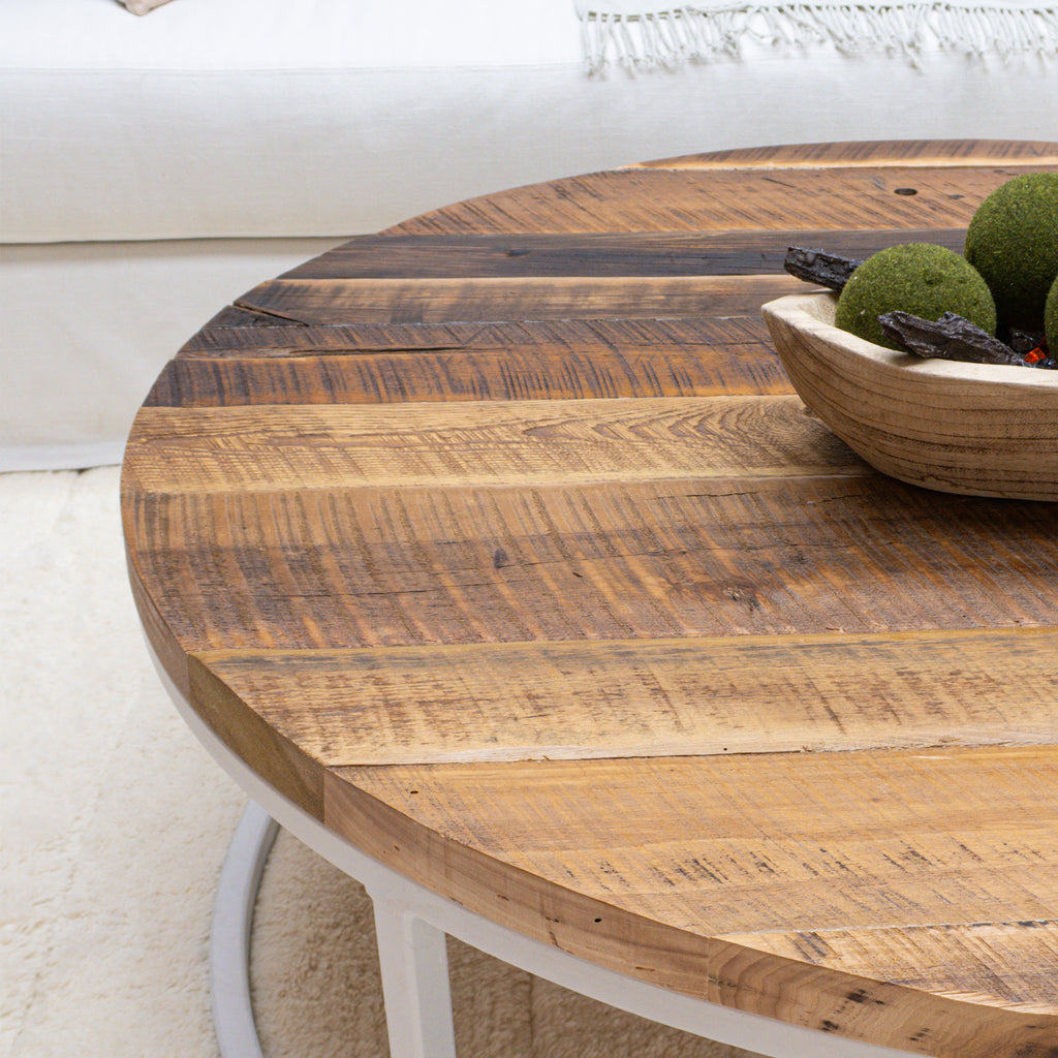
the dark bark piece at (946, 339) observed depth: 100.2 cm.
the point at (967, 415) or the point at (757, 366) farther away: The point at (757, 366).
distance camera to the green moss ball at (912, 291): 103.5 cm.
